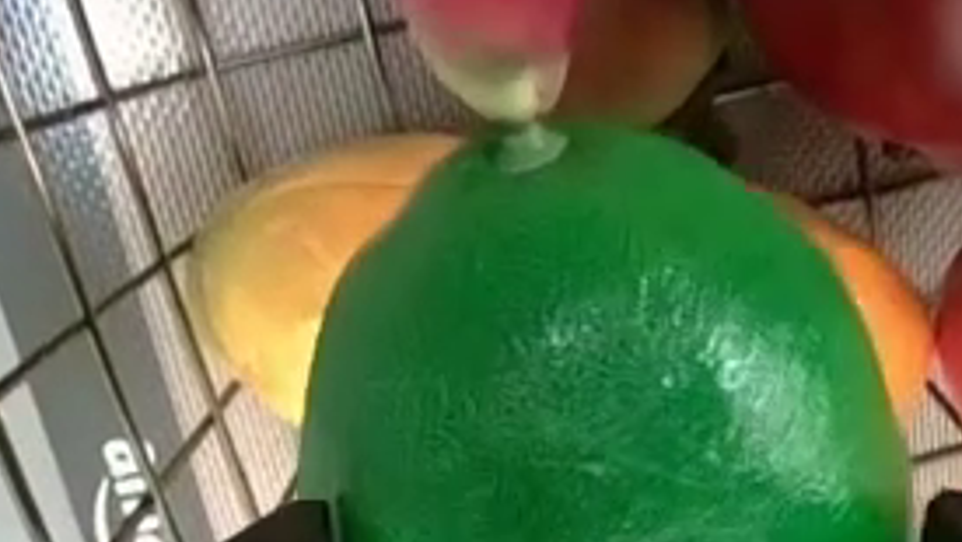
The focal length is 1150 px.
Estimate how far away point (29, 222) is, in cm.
20.6
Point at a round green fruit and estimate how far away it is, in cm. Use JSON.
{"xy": [603, 498], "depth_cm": 9.4}
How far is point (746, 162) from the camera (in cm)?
21.7
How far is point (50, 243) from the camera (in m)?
0.208
